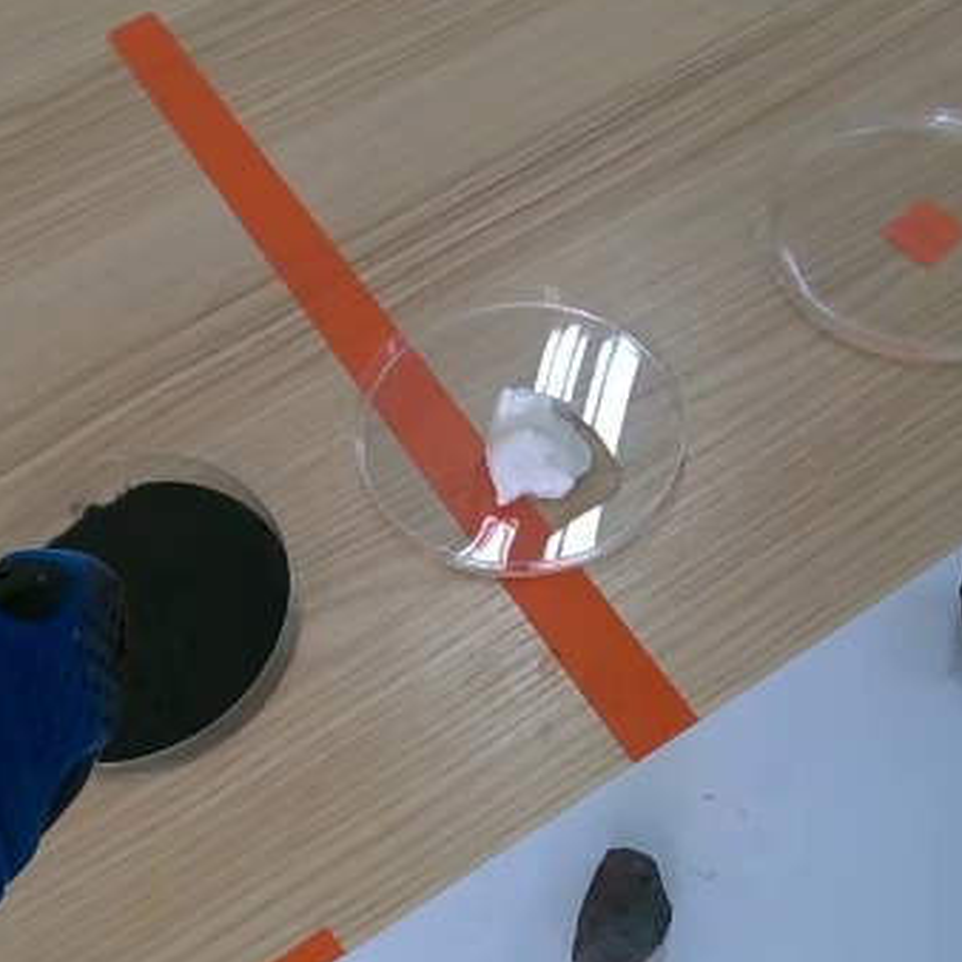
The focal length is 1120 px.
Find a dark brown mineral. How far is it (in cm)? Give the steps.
Position in the image: (624, 920)
Endpoints: (584, 896), (665, 937)
Span in the image = √((665 - 584)² + (937 - 896)²) = 91 px
Physical span ≈ 1.9 cm
Distance from the camera = focal length · physical span / span in the image = 1120 · 1.9 / 91 = 23.4 cm
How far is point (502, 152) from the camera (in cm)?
35.9
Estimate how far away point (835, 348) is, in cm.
31.9
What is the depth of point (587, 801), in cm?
26.7
